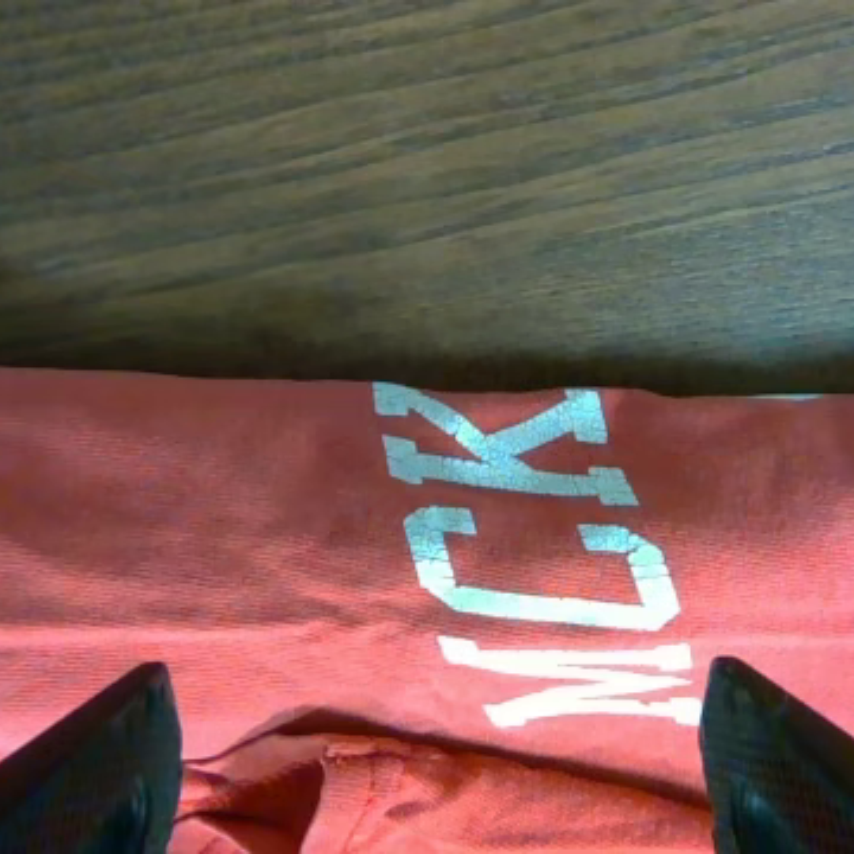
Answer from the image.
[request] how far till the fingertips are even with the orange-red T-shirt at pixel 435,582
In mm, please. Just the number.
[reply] 29
